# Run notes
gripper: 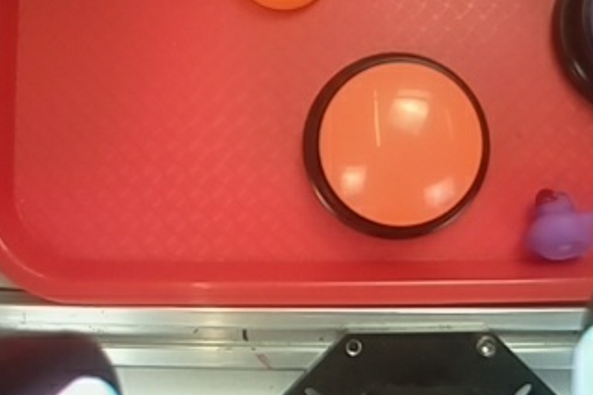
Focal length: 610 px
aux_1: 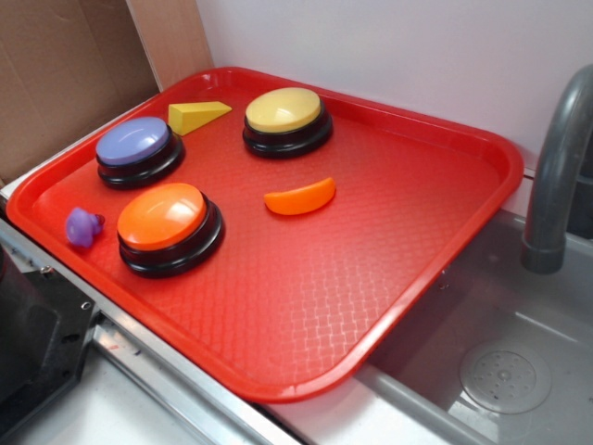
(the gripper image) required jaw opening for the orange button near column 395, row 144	8.3 centimetres
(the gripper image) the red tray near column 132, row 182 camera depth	30.5 centimetres
